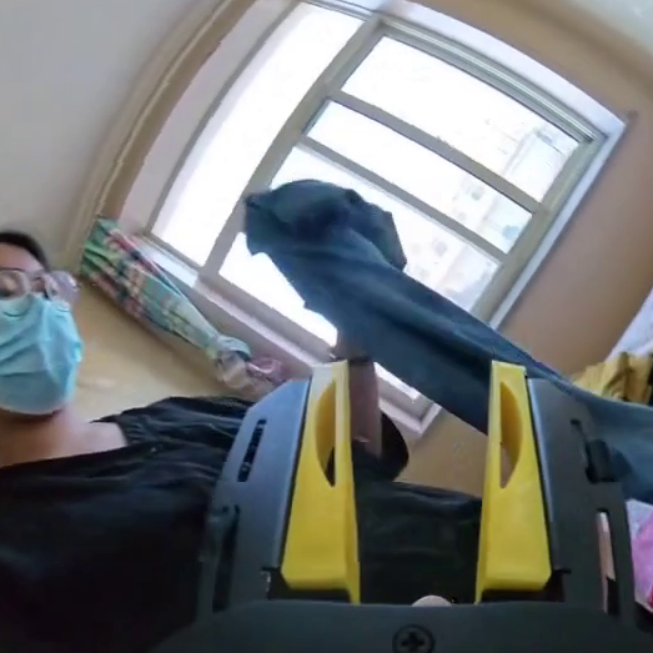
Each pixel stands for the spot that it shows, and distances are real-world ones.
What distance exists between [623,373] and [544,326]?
1.882ft

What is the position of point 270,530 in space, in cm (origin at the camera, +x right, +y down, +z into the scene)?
(-1.4, 4.1, 6.5)

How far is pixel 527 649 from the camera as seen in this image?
1.19 inches

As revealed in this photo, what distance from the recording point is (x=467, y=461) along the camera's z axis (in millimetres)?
1302

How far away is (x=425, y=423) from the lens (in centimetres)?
132.2

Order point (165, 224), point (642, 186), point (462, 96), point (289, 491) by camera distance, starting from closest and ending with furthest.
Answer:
point (289, 491) → point (642, 186) → point (462, 96) → point (165, 224)

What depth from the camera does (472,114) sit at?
1.25m

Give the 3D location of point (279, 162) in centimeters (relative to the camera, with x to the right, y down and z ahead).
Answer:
(-23.7, -72.9, 150.1)

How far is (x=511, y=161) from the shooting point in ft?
4.01

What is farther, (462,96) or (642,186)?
(462,96)

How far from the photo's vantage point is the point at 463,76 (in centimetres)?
123.8

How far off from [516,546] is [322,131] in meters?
1.67

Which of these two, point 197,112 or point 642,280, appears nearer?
point 642,280

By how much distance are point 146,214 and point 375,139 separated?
120.4cm

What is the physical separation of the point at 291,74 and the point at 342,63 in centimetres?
25.8

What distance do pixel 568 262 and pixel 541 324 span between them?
0.810ft

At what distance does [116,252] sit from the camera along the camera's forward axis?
1.59 metres

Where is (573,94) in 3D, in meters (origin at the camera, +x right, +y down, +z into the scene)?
(0.876, -0.950, 0.953)

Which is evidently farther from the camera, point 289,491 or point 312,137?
point 312,137

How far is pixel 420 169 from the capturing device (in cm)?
134.1

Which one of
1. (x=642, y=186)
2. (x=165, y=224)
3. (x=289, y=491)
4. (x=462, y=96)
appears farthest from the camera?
(x=165, y=224)

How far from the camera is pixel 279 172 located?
59.96 inches

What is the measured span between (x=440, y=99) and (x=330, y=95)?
482mm
